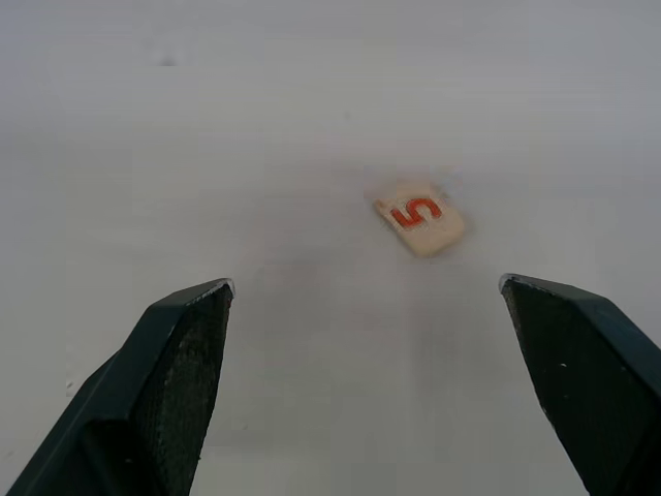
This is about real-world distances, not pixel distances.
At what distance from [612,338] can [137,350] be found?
76 mm

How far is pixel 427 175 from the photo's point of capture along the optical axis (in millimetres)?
193

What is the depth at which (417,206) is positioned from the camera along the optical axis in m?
0.181

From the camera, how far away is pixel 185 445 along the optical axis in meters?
0.070

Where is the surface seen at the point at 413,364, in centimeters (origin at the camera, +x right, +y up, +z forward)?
(2.6, -3.6, 12.4)

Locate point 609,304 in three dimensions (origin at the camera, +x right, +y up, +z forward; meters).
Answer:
(0.051, -0.010, 0.073)

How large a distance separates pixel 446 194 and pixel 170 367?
15.1 centimetres

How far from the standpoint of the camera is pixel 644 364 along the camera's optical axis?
0.198ft

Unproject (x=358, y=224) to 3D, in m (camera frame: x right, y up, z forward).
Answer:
(0.013, 0.010, 0.175)

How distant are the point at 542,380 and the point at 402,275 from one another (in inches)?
3.15

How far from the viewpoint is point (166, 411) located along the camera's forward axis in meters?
0.063

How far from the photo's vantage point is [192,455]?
0.073 m

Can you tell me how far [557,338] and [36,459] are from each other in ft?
0.289

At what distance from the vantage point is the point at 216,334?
0.291 ft

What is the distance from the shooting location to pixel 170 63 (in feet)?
0.804

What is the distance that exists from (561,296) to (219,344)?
7.2cm

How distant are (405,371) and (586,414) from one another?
0.057 metres

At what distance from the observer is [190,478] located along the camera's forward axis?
71 millimetres
